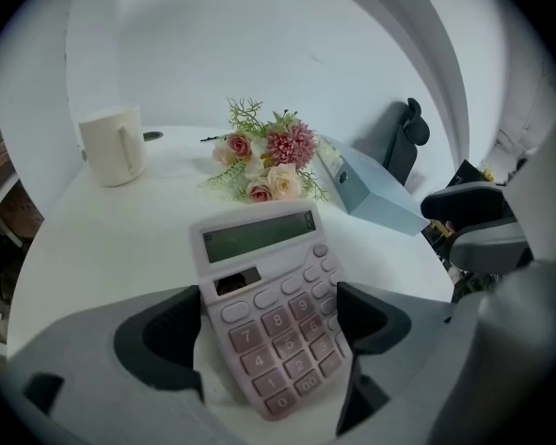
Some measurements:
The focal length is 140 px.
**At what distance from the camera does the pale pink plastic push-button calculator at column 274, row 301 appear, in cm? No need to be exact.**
9 centimeters.

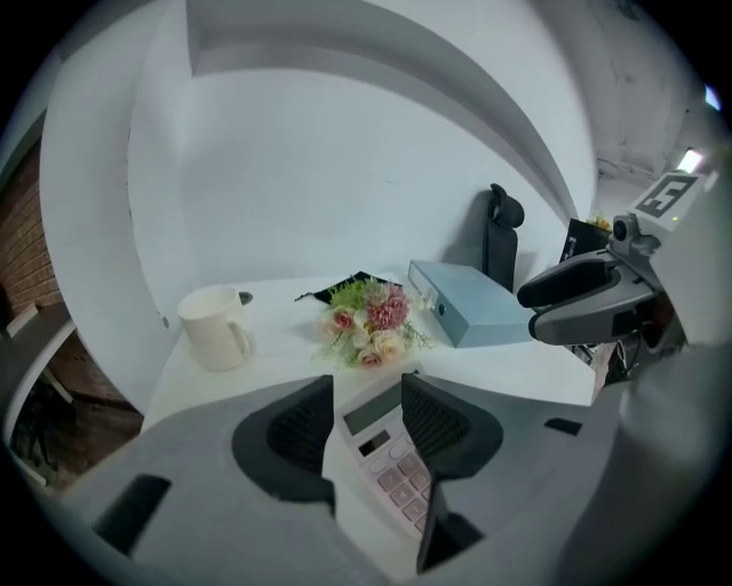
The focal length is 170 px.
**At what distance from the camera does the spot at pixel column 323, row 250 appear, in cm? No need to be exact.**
50 centimeters.

